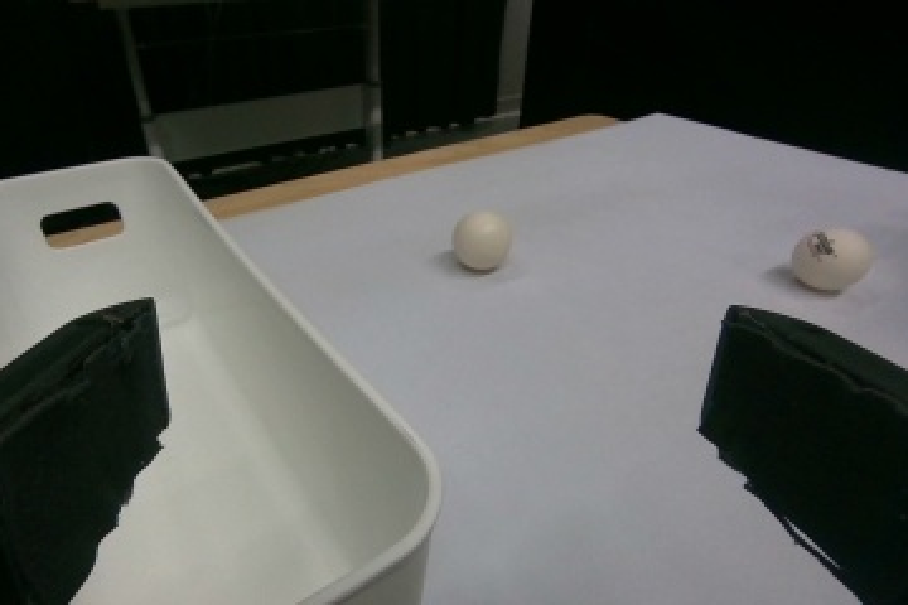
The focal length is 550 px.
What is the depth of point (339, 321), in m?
0.33
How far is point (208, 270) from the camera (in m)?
0.26
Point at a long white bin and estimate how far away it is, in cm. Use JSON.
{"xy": [281, 512], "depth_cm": 21.9}
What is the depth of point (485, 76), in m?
2.64
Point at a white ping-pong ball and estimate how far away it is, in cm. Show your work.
Pixel: (833, 250)
Edge pixels: (832, 230), (832, 291)
Size in pixels = 291 - 230 = 61 px
Physical size ≈ 3.7 cm
Depth = focal length · physical size / size in pixels = 550 · 3.7 / 61 = 33.4 cm
